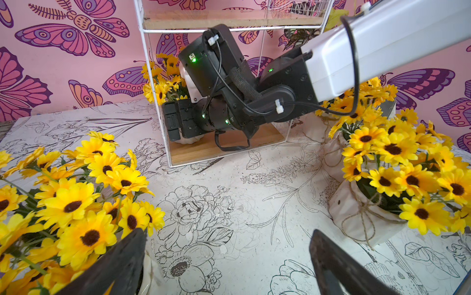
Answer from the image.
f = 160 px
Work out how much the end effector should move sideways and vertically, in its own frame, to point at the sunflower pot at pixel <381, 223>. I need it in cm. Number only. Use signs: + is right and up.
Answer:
(21.3, -10.6)
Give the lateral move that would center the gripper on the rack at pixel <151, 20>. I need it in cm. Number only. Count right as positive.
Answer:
-9.8
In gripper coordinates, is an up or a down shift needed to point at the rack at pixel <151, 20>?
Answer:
up
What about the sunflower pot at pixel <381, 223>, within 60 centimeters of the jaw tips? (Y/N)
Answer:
Y.
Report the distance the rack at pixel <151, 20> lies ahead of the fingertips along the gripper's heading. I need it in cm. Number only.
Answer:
19.6
